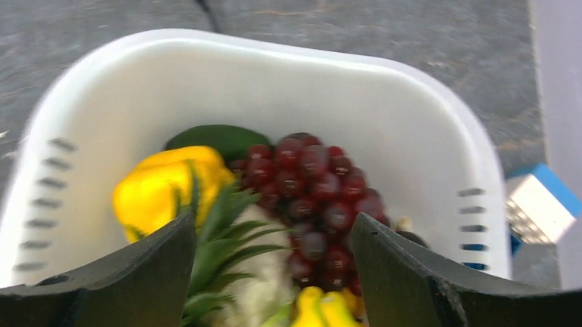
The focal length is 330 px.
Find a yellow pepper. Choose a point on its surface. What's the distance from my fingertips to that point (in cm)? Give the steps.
Where the fingertips would meet: pixel (273, 219), depth ≈ 15.0 cm
Yellow pepper: pixel (146, 211), depth ≈ 22.7 cm
Ahead = object depth - fingertip depth = 22.7 - 15.0 = 7.7 cm
Right of the fingertips ≈ -9.0 cm
Down from the fingertips ≈ 0.3 cm
Total distance = √(ahead² + right² + down²) = √(7.7² + (-9.0)² + 0.3²) = 11.8 cm
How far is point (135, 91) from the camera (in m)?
0.22
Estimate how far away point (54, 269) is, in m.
0.19
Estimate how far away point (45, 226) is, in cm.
18.2
